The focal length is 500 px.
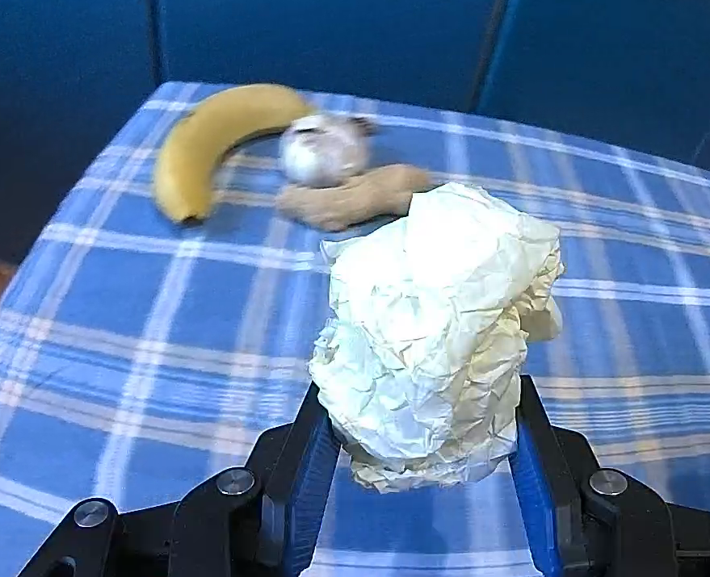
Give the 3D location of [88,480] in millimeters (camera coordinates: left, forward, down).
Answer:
(114, 177, 80)

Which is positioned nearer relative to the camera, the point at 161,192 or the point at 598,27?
the point at 161,192

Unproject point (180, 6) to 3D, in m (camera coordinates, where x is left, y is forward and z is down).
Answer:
(0.188, 0.428, -0.279)

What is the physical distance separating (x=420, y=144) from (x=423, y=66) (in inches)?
9.63

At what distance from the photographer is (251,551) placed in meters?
0.069

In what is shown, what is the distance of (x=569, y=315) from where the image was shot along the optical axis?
255 millimetres

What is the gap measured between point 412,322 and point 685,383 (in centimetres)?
22.8

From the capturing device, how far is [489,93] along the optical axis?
1.882ft

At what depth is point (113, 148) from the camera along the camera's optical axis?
1.054 feet

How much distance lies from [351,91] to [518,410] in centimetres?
51.5

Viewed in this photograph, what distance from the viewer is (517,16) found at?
1.610 feet

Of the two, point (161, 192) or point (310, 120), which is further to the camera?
point (310, 120)

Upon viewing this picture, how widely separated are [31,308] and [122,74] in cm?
34.7

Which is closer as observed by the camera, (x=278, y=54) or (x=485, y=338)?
(x=485, y=338)

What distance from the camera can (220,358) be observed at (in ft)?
0.734

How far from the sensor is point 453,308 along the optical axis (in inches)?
3.29

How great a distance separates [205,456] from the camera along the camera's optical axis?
0.192 m
